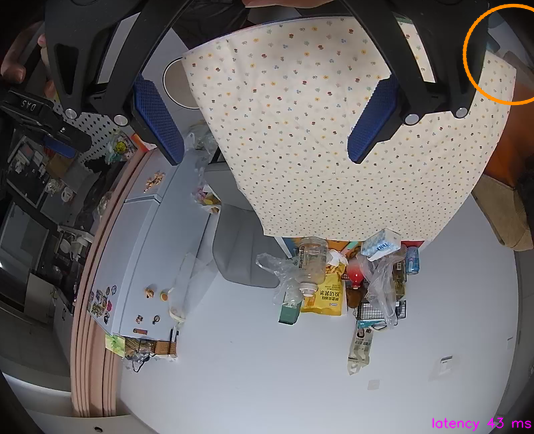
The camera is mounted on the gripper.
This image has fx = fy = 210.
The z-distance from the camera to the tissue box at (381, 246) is 634mm.
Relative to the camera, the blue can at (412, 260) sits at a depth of 679mm.
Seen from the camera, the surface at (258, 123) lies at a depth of 384mm.
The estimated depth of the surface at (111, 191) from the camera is 1324mm.
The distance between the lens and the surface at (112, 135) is 1418mm.
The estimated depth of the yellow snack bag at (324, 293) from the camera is 915mm.
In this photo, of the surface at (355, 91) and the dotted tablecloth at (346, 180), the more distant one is the dotted tablecloth at (346, 180).
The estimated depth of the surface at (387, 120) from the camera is 69mm.
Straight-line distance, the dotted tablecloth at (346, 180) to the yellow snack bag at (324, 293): 633mm.
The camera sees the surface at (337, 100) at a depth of 303mm.
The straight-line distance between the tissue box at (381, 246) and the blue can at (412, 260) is 222mm.
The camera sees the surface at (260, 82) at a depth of 300mm.
